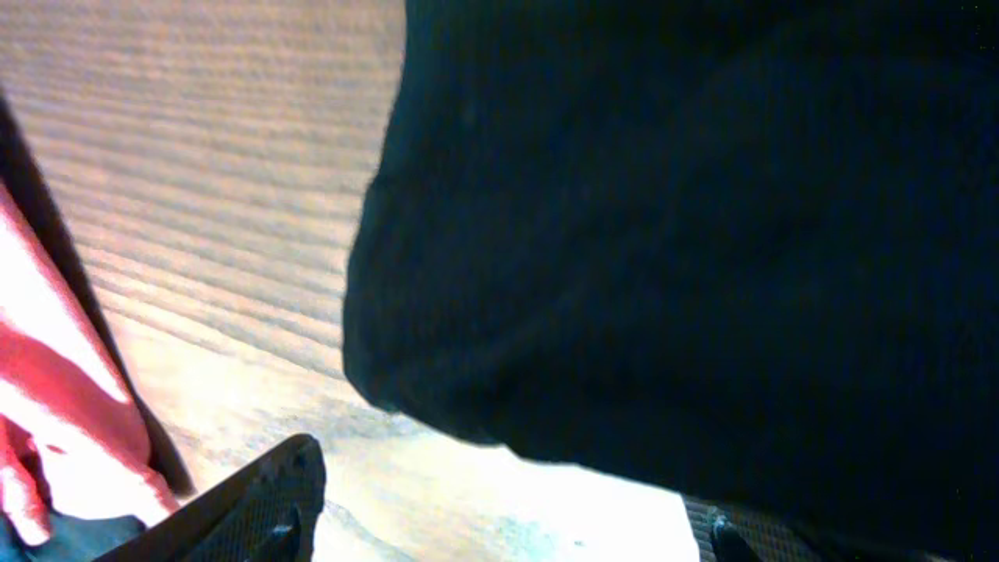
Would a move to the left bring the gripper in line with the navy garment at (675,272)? No.
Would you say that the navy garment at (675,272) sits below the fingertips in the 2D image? No.
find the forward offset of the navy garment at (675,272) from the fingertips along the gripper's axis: The along-axis distance from the fingertips to the navy garment at (675,272) works out to 1.7 cm.
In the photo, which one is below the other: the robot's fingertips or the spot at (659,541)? The spot at (659,541) appears below the robot's fingertips in the photo.
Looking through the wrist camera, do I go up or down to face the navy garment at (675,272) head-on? In my own camera frame, to point at the navy garment at (675,272) I have to go up.
